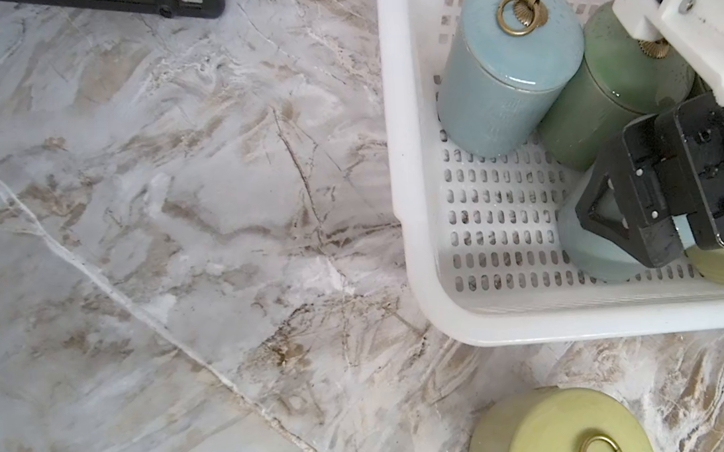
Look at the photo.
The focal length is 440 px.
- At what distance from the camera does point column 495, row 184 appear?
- About 13.0 in from the camera.
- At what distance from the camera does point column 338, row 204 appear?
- About 12.9 in from the camera.
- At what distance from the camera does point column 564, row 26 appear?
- About 10.3 in from the camera.
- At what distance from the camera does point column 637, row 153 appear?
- About 7.9 in from the camera.
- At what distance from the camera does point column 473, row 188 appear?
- About 12.9 in from the camera.
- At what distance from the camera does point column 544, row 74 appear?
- About 10.0 in from the camera.
